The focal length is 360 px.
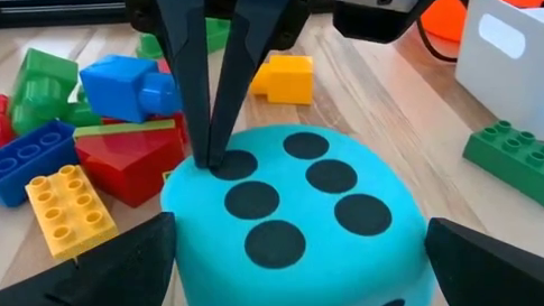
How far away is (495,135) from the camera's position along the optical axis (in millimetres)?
243

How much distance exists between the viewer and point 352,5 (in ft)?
0.58

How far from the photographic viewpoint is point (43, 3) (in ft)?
1.61

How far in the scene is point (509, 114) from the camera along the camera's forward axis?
11.13 inches

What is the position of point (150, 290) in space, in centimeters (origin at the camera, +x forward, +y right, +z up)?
(8.8, -3.0, -3.4)

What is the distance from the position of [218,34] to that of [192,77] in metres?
0.30

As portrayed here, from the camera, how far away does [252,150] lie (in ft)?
0.43

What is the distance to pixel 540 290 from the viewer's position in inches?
2.66

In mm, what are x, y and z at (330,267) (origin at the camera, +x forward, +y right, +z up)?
(95, 15, -30)

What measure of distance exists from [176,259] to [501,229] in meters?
0.19

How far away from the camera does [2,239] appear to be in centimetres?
20.3

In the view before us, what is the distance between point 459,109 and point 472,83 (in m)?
0.03

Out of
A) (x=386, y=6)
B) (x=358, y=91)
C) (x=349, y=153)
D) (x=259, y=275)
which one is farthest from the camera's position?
(x=358, y=91)

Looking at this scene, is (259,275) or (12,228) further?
(12,228)

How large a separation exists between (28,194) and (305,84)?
211 mm

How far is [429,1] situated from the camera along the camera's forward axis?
0.16 metres

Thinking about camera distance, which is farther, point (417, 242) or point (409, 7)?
point (409, 7)

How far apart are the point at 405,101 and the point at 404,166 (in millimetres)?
92

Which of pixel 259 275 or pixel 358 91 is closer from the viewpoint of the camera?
pixel 259 275

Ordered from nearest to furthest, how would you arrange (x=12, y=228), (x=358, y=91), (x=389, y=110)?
(x=12, y=228) → (x=389, y=110) → (x=358, y=91)

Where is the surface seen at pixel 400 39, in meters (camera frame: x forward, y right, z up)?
(0.435, 0.152, 0.133)

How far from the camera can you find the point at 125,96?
227 millimetres

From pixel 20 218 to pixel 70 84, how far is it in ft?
0.32
